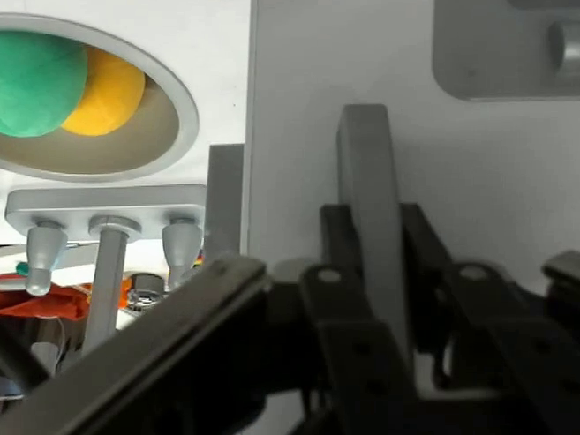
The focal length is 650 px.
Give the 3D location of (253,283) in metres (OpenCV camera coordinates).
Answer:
(-0.007, 0.012, 0.121)

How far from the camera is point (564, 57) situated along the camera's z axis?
21.4 cm

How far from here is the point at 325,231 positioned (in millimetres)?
156

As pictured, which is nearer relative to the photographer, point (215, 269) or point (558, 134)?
point (215, 269)

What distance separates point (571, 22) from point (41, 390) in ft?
0.672

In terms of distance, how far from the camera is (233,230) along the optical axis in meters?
0.236

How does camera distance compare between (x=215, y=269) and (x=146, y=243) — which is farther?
(x=146, y=243)

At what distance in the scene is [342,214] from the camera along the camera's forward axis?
0.159 m

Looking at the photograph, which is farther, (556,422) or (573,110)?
(573,110)

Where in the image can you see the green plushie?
[19, 83]

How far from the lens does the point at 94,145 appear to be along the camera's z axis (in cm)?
40.5

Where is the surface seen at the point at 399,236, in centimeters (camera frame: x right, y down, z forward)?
(2.7, 0.5, 16.0)

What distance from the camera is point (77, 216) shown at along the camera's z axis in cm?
44.7

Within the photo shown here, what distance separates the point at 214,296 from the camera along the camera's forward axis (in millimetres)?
117

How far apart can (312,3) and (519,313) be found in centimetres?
15.6

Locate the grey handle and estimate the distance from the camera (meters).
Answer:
(370, 150), 0.184 meters

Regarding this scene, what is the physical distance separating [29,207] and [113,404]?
384mm

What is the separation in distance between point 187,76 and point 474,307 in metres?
0.246

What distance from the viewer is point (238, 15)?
28.9 centimetres
